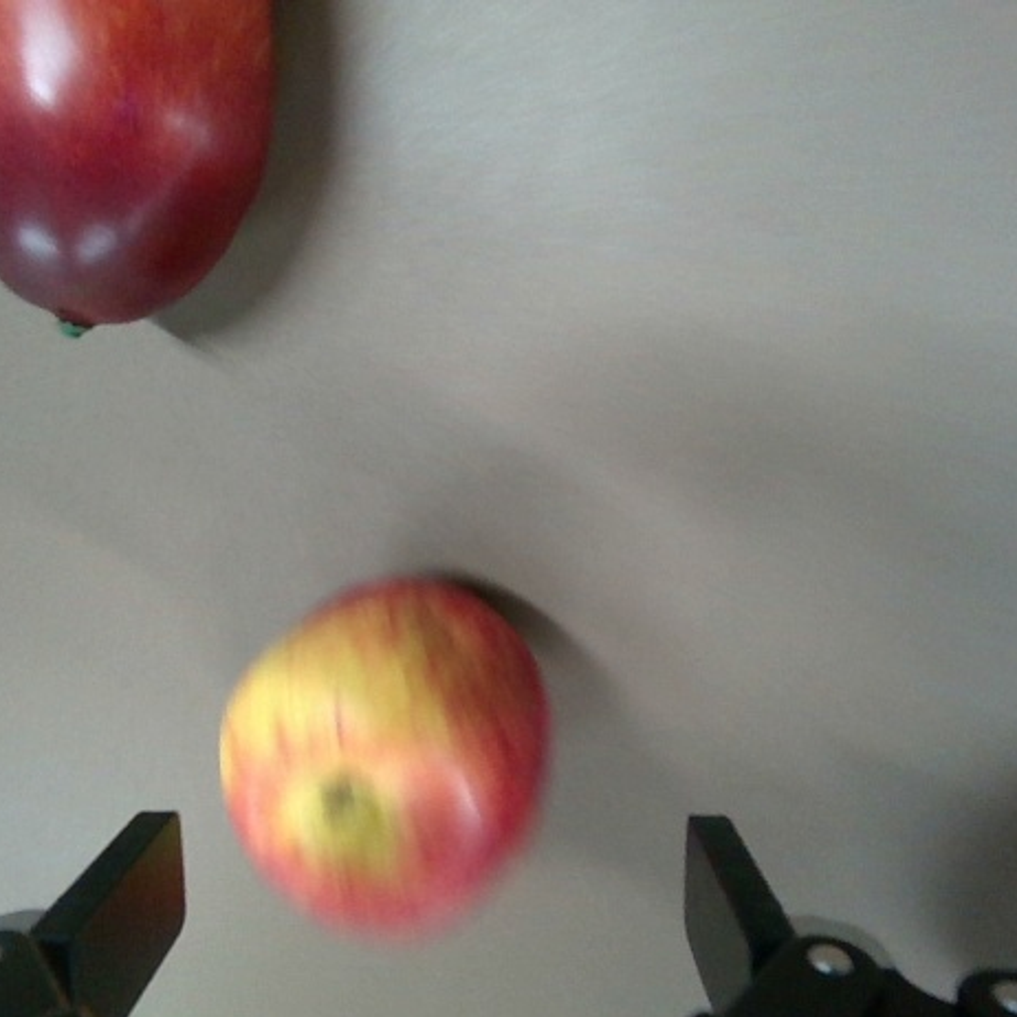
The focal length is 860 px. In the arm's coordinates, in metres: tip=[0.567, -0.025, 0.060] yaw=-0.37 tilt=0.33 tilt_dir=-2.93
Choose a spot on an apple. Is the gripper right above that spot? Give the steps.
Apple: at (384, 736)
Where the gripper would land: (437, 852)
Error right in the image ≈ -0.010 m
Error up in the image ≈ 0.024 m
Image right, in the arm's axes = (cos(yaw), sin(yaw)) = (cos(-0.37), sin(-0.37)) = (0.932, -0.362)
Image up, in the arm's axes = (-sin(yaw), cos(yaw)) = (0.362, 0.932)
Move = error right * image right + error up * image up = -0.010 * (0.932, -0.362) + 0.024 * (0.362, 0.932) = (-0.001, 0.026) m
Goal = tip + move = (0.567, -0.025) + (-0.001, 0.026) = (0.566, 0.001) m
Length of the move = sqrt((-0.001)^2 + 0.026^2) = 0.026 m
Lined up (within 0.02 m)? 0.026 >= 0.02, so no
